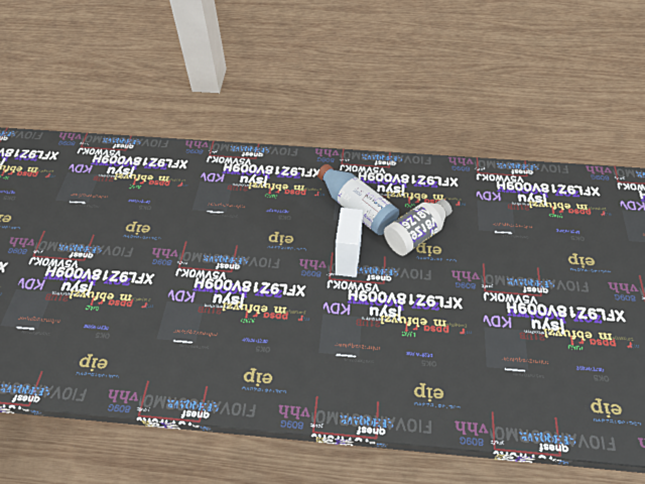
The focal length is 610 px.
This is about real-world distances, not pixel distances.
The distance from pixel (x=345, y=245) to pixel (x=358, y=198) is 5 inches.
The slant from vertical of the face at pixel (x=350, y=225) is 90 deg.
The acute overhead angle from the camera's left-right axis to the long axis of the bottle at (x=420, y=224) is 38 deg.
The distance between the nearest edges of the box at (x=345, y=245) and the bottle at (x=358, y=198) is 1 inch.
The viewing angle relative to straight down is 35 deg.
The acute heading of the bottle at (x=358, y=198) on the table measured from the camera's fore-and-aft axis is 42 deg.
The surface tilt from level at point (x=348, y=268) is 90 deg.
